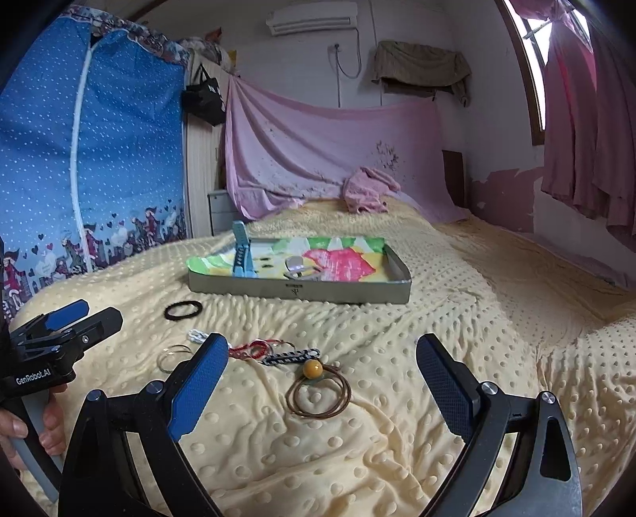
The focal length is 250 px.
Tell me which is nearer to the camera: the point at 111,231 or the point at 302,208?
the point at 111,231

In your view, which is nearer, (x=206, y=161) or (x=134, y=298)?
(x=134, y=298)

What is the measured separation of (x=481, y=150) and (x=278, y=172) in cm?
147.6

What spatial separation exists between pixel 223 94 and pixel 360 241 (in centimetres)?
182.8

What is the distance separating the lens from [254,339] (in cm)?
25.6

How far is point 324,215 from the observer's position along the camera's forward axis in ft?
3.832

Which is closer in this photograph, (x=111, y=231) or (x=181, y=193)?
(x=111, y=231)

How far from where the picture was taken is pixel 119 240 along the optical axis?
2.472 ft

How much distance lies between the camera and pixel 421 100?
59.00 inches

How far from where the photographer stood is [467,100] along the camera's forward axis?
1.314 metres

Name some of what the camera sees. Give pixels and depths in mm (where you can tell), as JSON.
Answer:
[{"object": "blue fabric wardrobe", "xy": [99, 158]}, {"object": "striped clip", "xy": [292, 356], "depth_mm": 229}, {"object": "amber bead", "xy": [313, 369], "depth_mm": 202}, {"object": "black hair tie", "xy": [183, 310]}, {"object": "blue hair clip", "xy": [243, 254], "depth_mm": 363}, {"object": "red cord bracelet", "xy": [252, 350]}]

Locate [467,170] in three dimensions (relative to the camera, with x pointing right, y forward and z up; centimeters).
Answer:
(118.5, 158.4, 78.8)

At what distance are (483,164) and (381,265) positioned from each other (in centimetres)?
151.9

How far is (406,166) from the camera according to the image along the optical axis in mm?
1637

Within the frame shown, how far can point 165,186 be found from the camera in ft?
3.343

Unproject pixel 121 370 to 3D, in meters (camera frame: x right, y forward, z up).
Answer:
(-0.218, 0.184, -0.112)

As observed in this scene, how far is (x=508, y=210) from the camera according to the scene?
1103 millimetres

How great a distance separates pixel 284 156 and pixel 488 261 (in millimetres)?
1441
